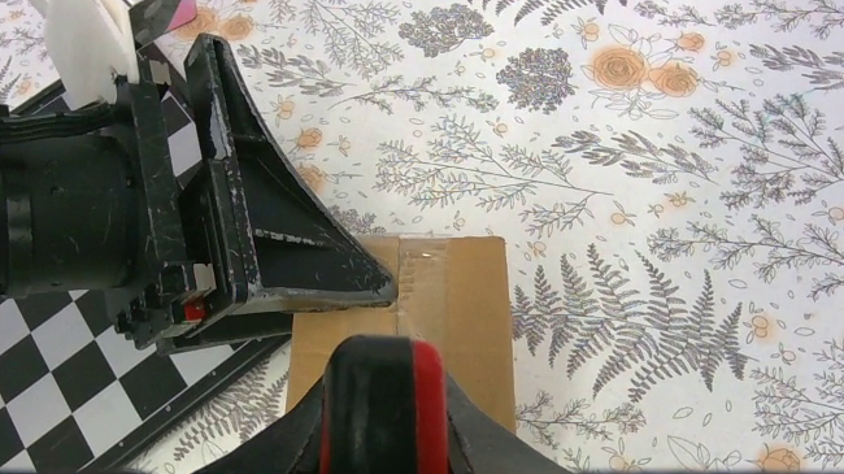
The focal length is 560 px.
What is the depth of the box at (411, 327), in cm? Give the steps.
Physical size ≈ 9.6 cm
Edge pixels: (295, 318), (511, 335)
Apparent size = sqrt((511 - 295)^2 + (335 - 318)^2) = 217 px
Distance = focal length * physical size / apparent size = 560 * 9.6 / 217 = 24.8 cm
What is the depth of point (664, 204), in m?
0.376
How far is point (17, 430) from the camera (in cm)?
36.0
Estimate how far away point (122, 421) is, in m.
0.353
